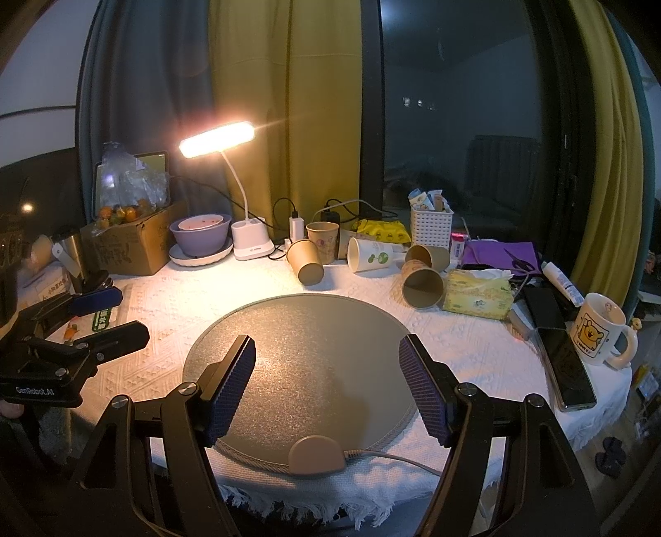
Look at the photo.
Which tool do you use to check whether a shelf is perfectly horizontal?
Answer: A spirit level
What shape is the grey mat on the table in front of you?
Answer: Round
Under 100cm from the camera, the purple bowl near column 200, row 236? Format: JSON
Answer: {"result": true}
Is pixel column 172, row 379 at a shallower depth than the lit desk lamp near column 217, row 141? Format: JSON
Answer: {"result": true}
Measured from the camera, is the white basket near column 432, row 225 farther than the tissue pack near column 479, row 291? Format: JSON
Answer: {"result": true}
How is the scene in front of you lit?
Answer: A bright desk lamp lights the table, while the edges of the room are dim.
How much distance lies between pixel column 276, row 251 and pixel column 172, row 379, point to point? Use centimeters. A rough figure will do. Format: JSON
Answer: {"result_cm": 42}
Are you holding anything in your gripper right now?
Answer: No, the gripper's jaws are open with nothing between them.
